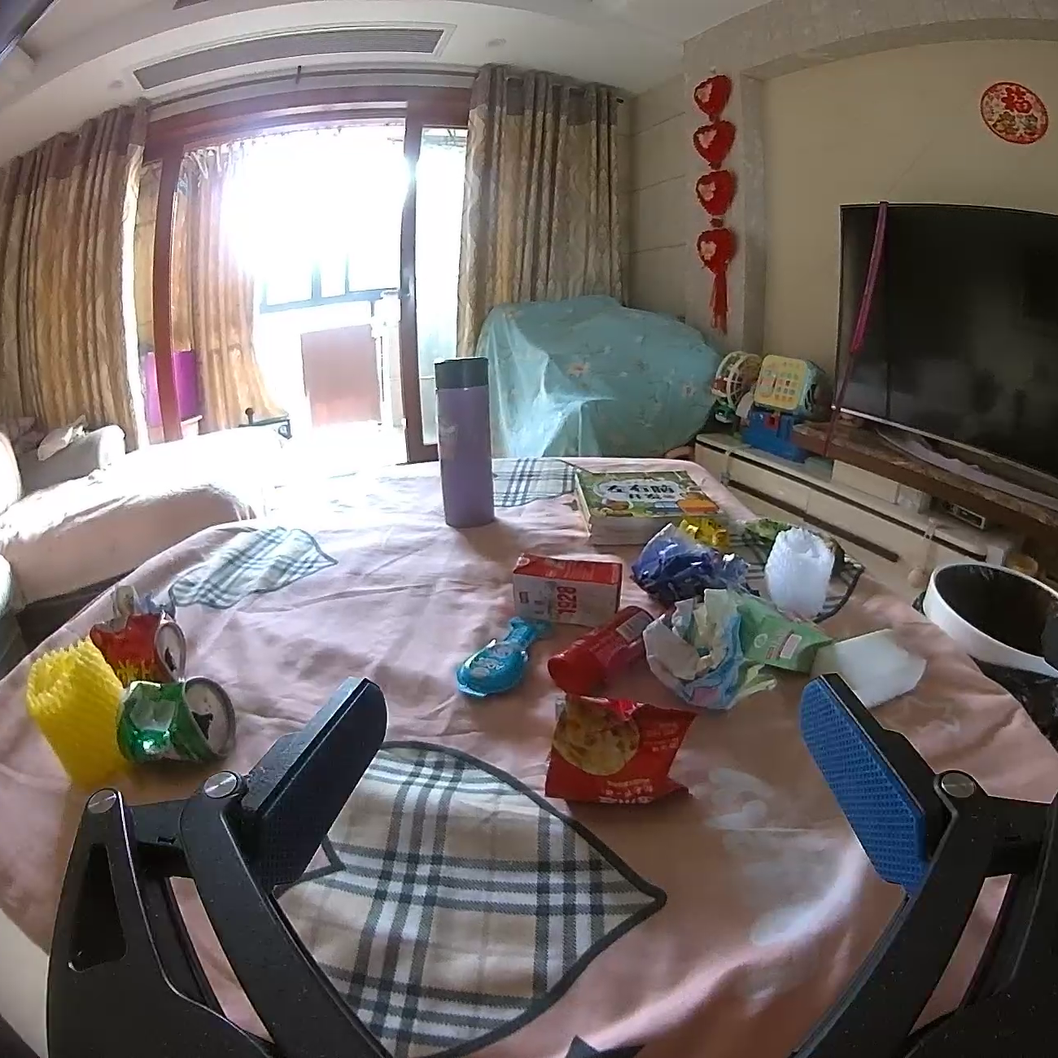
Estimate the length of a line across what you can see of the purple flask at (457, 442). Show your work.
Actual size ≈ 5.9 cm
Opposite edges: (438, 444), (490, 441)
Size in pixels = sqrt((490 - 438)^2 + (444 - 441)^2) = 52 px
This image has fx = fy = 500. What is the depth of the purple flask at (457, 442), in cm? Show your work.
Depth = focal length * actual size / size in pixels = 500 * 5.9 / 52 = 56.7 cm
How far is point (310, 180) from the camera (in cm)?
249.8
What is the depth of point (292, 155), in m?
2.324
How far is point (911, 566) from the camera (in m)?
1.139
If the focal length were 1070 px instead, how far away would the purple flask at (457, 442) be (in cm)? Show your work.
Depth = focal length * actual size / size in pixels = 1070 * 5.9 / 52 = 121.4 cm
